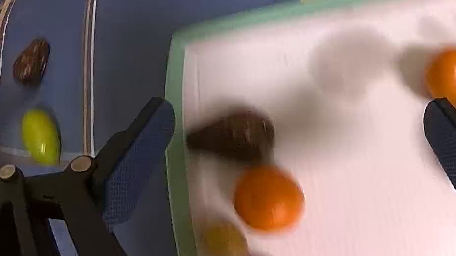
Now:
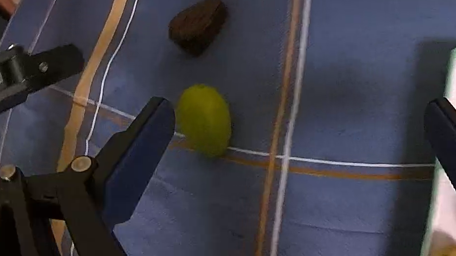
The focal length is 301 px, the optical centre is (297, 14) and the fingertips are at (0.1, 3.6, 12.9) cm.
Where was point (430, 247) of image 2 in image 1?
[202, 226]
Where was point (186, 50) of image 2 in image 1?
[31, 86]
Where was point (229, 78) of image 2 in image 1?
[55, 101]
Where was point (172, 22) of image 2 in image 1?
[14, 67]
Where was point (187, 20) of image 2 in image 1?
[22, 63]
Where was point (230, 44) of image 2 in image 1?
[53, 73]
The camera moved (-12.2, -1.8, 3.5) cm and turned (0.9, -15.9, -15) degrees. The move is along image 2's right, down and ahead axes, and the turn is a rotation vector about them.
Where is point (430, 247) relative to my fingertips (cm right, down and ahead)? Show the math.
Same point in image 1: (202, 226)
Lens distortion: too large to triangulate
Depth ≈ 12.2 cm
Right of the camera ≈ 7.7 cm
Down from the camera ≈ 13.5 cm
Offset = (right, down, depth) − fingertips = (7.7, 13.5, 12.2) − (0.1, 3.6, 12.9) = (7.6, 9.9, -0.7) cm
If I closed now, would that point be between the fingertips? no
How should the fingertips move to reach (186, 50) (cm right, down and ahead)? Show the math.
Same point in image 1: (31, 86)
Lens distortion: too large to triangulate
Depth ≈ 24.7 cm
Right of the camera ≈ -9.6 cm
Down from the camera ≈ 3.0 cm
Offset = (right, down, depth) − fingertips = (-9.6, 3.0, 24.7) − (0.1, 3.6, 12.9) = (-9.7, -0.6, 11.8) cm
If I closed now, would that point be between the fingertips? no
